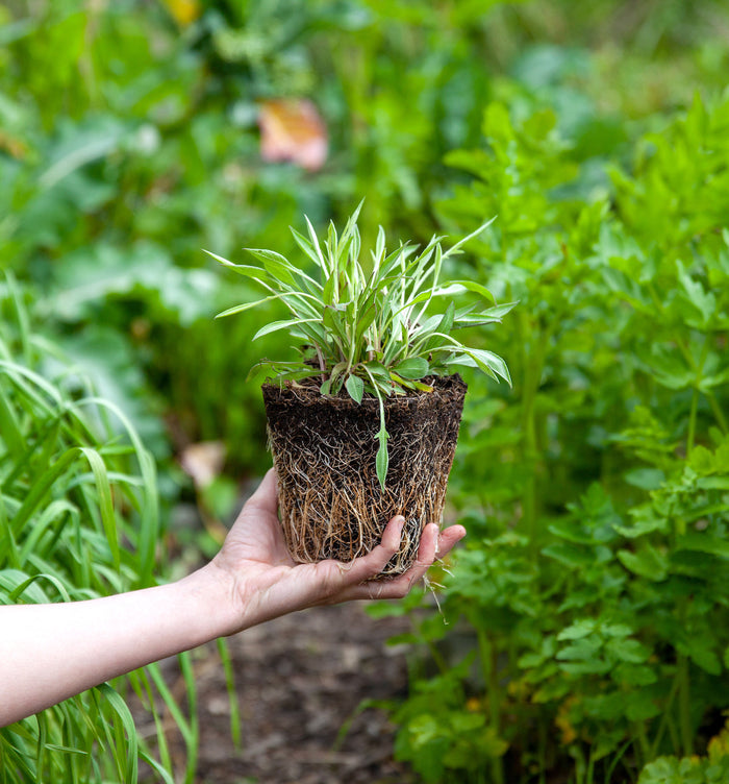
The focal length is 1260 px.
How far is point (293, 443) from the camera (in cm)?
71.9
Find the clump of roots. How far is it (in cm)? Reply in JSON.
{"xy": [349, 468], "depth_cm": 70.7}
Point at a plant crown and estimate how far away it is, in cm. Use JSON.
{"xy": [371, 316], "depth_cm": 69.8}
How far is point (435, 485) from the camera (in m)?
0.736
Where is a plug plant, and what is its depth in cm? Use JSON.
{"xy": [367, 382], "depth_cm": 70.9}
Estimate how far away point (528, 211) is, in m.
0.880
